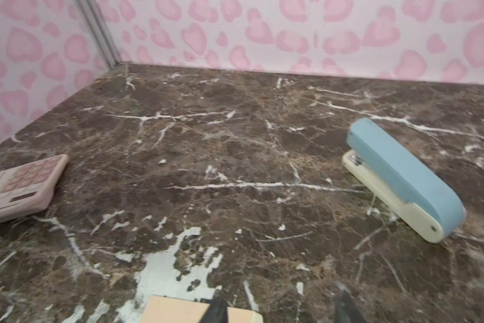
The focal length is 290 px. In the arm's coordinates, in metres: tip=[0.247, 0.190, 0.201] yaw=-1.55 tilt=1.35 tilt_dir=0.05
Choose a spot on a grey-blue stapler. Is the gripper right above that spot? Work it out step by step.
Grey-blue stapler: pixel (411, 190)
Where the gripper would land: below the image
Gap right in the image ≈ 0.122 m
Gap up in the image ≈ 0.150 m
Image right, in the arm's axes = (cos(yaw), sin(yaw)) = (cos(-1.55), sin(-1.55)) = (0.021, -1.000)
Image up, in the arm's axes = (-sin(yaw), cos(yaw)) = (1.000, 0.021)
Move = gap right · image right + gap up · image up = 0.122 · (0.021, -1.000) + 0.150 · (1.000, 0.021) = (0.153, -0.119) m
Goal = tip + move = (0.247, 0.190) + (0.153, -0.119) = (0.400, 0.071) m
Distance to move = √(0.153² + (-0.119)²) = 0.194 m
Lined up (within 0.02 m)? 0.194 ≥ 0.02, so no
